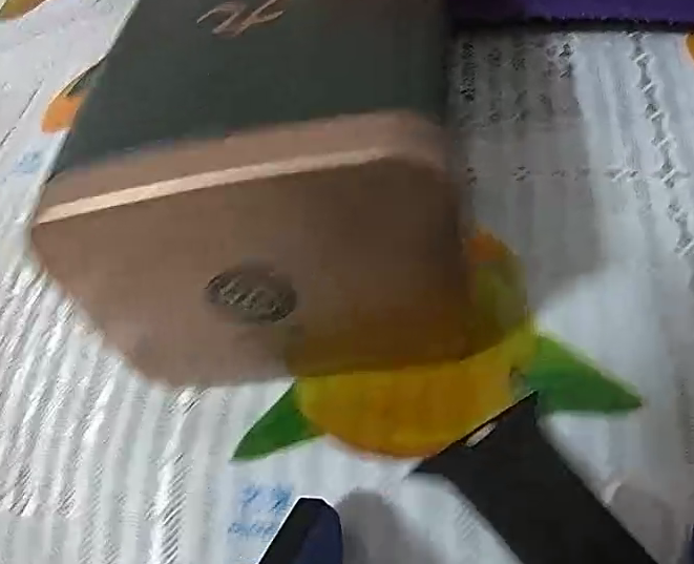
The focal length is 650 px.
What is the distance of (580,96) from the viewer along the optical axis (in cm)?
18.2

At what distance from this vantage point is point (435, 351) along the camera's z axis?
135mm

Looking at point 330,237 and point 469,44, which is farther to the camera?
point 469,44

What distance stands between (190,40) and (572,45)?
0.430 feet

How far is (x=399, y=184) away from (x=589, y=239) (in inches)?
2.92

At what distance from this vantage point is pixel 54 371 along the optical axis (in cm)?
16.2

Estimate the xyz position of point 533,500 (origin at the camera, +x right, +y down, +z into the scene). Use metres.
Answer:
(0.034, 0.042, 0.114)

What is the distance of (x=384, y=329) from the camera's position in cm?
12.8

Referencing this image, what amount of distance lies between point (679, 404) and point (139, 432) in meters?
0.123

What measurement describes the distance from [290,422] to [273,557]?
44mm

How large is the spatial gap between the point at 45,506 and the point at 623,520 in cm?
13.2

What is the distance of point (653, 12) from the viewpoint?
0.183 m

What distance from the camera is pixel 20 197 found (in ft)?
0.694

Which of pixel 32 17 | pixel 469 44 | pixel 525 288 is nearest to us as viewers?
pixel 525 288

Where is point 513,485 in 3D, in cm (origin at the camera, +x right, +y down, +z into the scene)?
(3.1, 3.9, 11.7)

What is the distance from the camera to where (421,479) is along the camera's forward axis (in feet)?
0.410

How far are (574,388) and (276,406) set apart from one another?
0.066 m

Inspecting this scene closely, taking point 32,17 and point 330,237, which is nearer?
point 330,237

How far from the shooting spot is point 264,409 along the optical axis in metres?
0.142

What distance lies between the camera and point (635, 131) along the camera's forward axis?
16.9 cm

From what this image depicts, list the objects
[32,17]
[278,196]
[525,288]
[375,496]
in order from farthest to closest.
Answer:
1. [32,17]
2. [525,288]
3. [375,496]
4. [278,196]

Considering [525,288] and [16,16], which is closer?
[525,288]

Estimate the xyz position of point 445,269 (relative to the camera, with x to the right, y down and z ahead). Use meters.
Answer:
(0.017, -0.002, 0.113)
